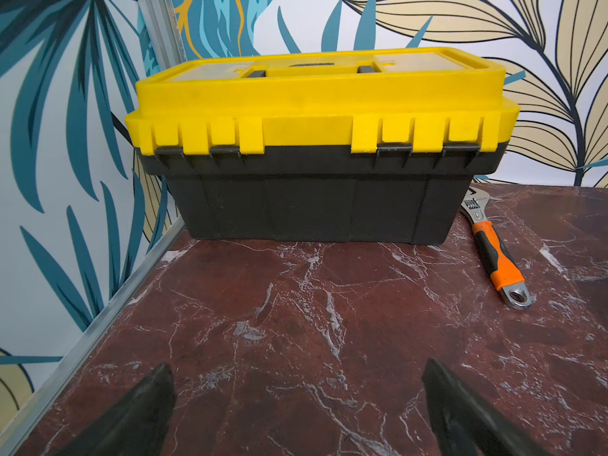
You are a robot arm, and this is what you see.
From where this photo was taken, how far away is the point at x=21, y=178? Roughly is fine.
0.23m.
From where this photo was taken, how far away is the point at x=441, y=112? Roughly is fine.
0.22m.
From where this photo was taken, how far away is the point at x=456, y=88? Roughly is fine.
0.21m.
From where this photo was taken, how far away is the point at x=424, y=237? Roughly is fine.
0.31m.
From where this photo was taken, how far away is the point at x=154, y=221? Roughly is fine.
0.41m.
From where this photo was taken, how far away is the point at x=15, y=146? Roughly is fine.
0.23m.
